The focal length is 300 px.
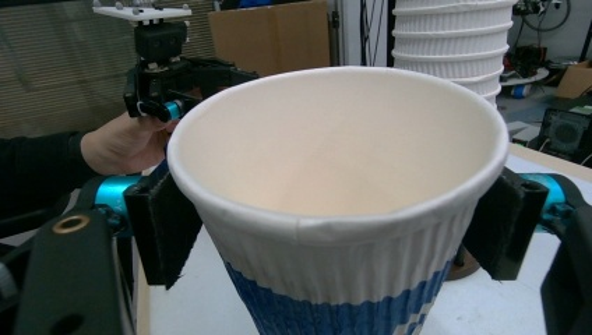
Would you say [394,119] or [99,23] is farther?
[99,23]

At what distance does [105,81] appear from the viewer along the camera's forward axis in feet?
6.810

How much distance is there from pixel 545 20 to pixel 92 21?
3642 millimetres

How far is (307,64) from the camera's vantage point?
196.0 cm

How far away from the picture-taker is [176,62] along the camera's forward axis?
1.050 ft

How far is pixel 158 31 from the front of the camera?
292 mm

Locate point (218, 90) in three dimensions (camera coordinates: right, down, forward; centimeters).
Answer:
(-8.5, -8.4, 33.2)

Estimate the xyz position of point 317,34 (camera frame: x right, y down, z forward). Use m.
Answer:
(0.136, -0.832, 1.896)

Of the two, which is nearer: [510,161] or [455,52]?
[455,52]

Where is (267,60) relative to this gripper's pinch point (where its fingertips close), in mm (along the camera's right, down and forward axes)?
(-186, -667, 1770)

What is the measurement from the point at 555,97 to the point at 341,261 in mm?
2843

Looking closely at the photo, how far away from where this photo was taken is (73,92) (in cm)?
200.6

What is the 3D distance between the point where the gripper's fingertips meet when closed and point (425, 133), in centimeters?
4.1

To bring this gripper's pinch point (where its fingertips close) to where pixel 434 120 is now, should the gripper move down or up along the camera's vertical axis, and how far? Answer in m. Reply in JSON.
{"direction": "up", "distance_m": 0.020}

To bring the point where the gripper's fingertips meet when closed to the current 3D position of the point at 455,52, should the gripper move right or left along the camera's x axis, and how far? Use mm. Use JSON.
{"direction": "right", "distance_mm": 95}

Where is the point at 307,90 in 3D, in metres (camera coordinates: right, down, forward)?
(0.004, -0.024, 0.094)

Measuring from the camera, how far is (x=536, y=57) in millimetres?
2618

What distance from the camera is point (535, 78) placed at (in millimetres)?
2461

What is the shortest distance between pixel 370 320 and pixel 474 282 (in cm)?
25.2

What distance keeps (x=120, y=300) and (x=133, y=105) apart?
0.845ft

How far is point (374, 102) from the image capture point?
0.093 meters

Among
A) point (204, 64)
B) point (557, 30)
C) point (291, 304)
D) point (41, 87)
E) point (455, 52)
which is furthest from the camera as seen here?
point (557, 30)

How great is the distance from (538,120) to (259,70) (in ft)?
6.136

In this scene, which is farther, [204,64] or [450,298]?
[204,64]

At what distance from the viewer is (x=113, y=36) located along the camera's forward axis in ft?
6.525

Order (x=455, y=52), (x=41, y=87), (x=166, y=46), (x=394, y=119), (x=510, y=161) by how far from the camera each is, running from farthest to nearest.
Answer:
(x=41, y=87) → (x=510, y=161) → (x=166, y=46) → (x=455, y=52) → (x=394, y=119)

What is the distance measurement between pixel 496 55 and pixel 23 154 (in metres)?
0.476
